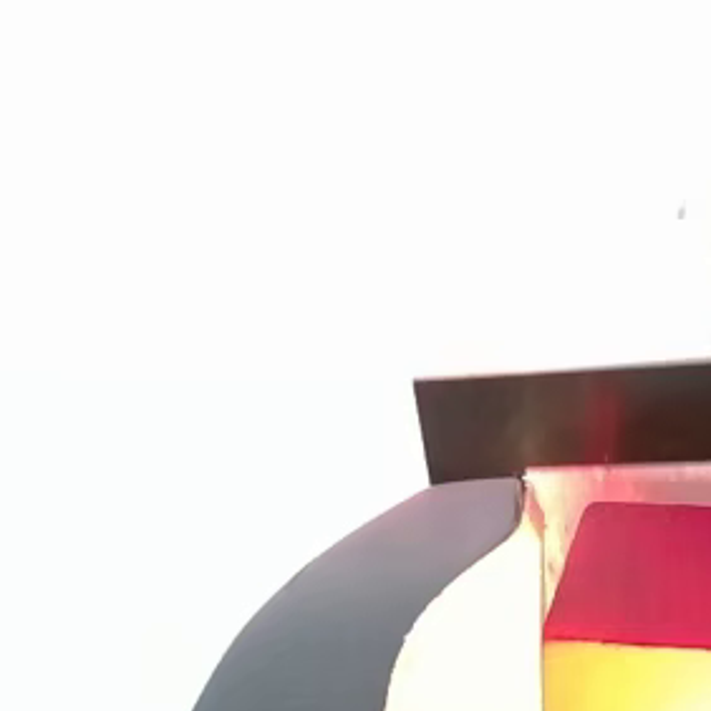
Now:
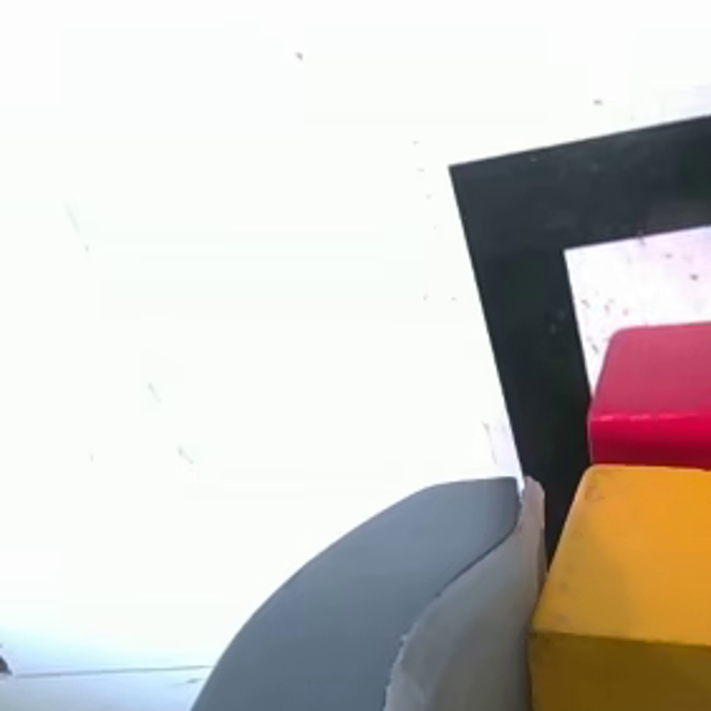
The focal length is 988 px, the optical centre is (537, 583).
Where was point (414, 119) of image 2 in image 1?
[381, 329]
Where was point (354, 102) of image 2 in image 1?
[319, 305]
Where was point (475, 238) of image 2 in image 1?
[435, 448]
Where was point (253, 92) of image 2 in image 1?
[213, 282]
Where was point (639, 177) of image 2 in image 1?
[610, 410]
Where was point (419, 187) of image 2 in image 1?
[381, 394]
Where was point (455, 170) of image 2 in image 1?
[419, 384]
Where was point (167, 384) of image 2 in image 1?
[92, 553]
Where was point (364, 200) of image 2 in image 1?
[321, 399]
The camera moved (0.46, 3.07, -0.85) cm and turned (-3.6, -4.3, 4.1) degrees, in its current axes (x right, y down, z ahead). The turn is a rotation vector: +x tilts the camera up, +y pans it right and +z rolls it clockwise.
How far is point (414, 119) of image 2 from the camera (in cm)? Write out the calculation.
Match in image 1: (381, 329)
Lens distortion: small
Without the rotation = (381, 329) rotated by (3.6, 4.3, -4.1) degrees = (434, 274)
Shift in y = 274 - 119 = 155 px
Pixels from centre = 274 - 583 = -309 px
Depth = (focal length * move down - pixels from centre * move ahead) / shift = (988 * 3.07 - (-309) * (-0.85)) / 155 = (3033.16 - 262.65) / 155 = 2770.51 / 155 = 17.9 cm
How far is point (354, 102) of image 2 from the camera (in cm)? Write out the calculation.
Match in image 1: (319, 305)
Lens distortion: small
Without the rotation = (319, 305) rotated by (3.6, 4.3, -4.1) degrees = (371, 255)
Shift in y = 255 - 102 = 153 px
Pixels from centre = 255 - 583 = -328 px
Depth = (focal length * move down - pixels from centre * move ahead) / shift = (988 * 3.07 - (-328) * (-0.85)) / 153 = (3033.16 - 278.8) / 153 = 2754.36 / 153 = 18.0 cm
